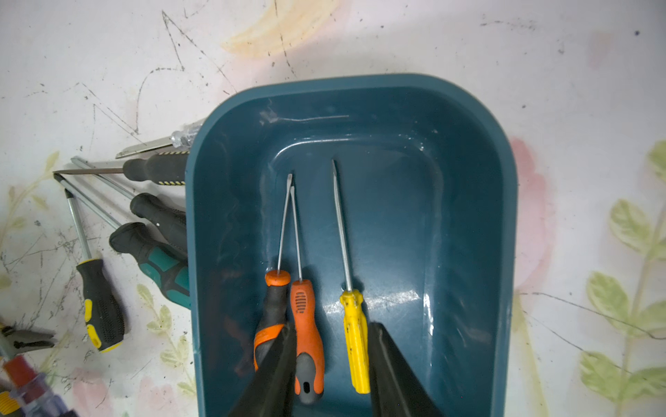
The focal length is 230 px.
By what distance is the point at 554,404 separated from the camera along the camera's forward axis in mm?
163

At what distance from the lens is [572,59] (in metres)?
0.14

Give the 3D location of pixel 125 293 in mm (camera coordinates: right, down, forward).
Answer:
(-212, 86, 241)

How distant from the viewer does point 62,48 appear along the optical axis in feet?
0.76

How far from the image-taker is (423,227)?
170 millimetres

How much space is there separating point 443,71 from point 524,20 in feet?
0.17

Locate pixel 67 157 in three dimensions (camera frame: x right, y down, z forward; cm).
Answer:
(-27.3, -4.5, 24.1)

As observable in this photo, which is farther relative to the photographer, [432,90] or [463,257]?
[463,257]

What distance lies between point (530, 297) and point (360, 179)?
0.14 meters

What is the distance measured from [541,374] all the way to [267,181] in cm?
23.8

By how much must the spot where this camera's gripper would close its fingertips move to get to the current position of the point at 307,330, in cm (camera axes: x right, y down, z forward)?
(-1.7, 3.8, 8.1)

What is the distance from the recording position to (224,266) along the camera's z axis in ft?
0.52

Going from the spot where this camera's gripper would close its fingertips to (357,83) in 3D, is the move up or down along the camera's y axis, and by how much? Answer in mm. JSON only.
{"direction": "up", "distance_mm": 103}

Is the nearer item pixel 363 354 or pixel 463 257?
pixel 463 257

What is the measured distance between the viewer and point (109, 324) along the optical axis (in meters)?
0.22

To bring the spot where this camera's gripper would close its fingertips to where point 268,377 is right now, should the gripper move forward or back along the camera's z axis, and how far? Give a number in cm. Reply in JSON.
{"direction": "back", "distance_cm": 2.7}

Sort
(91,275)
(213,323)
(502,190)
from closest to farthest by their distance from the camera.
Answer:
(502,190), (213,323), (91,275)

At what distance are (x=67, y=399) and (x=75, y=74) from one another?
1.109ft

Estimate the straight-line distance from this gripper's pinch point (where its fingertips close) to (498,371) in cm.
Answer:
8.3

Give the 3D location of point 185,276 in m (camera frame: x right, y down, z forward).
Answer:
(-0.117, 0.054, 0.188)

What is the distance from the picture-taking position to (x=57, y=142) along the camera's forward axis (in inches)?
9.54

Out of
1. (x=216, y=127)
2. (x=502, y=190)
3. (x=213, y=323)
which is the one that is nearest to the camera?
(x=502, y=190)

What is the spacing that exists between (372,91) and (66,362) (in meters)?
0.42

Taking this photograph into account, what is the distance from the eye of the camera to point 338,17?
17.2cm

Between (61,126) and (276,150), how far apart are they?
0.799 feet

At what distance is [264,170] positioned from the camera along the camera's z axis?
18.5 cm

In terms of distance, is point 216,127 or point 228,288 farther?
point 228,288
